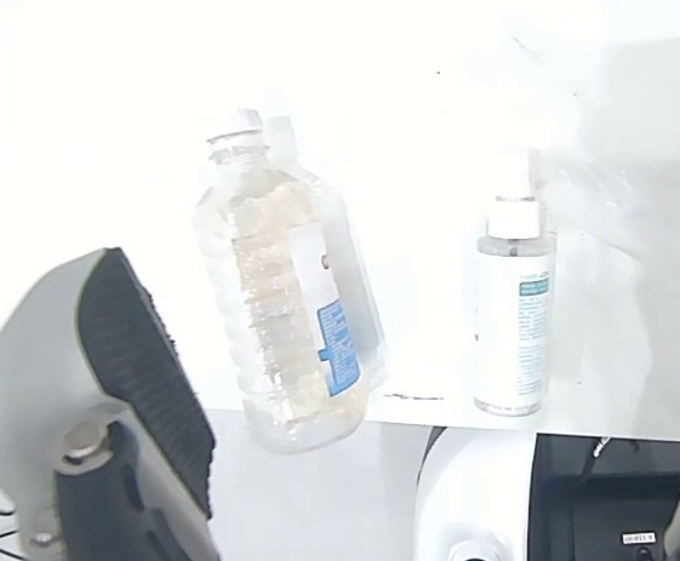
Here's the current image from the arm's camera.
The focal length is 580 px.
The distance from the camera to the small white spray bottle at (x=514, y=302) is 11 in.
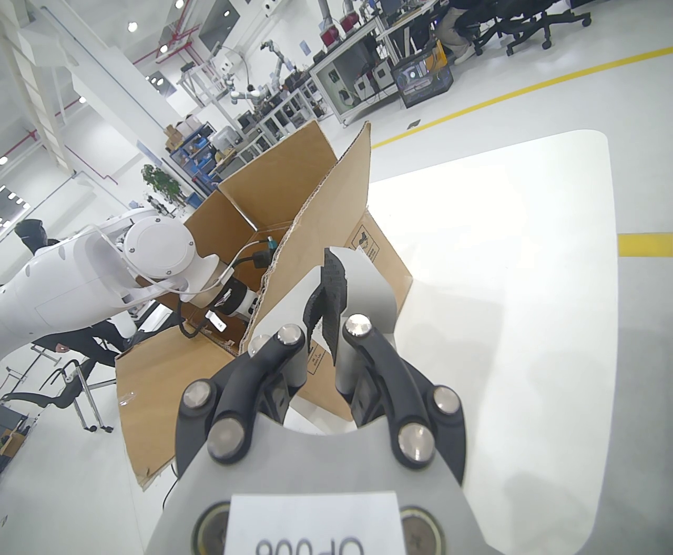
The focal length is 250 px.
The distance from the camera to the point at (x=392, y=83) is 123 in.
